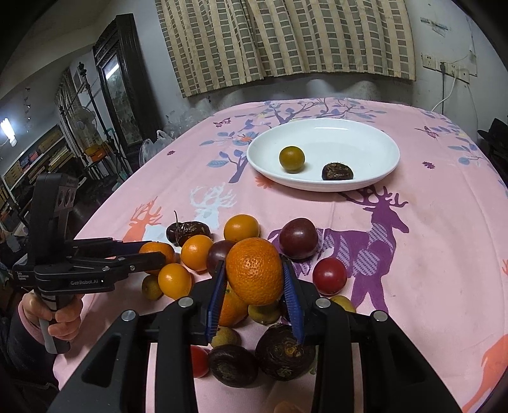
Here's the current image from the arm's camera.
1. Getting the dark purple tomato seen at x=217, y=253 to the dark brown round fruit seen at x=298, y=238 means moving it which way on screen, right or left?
Right.
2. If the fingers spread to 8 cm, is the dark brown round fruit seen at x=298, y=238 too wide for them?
No.
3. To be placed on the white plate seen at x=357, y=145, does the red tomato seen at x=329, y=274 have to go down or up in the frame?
Up.
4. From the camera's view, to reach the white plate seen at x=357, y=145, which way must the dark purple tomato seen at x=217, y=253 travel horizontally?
Right.
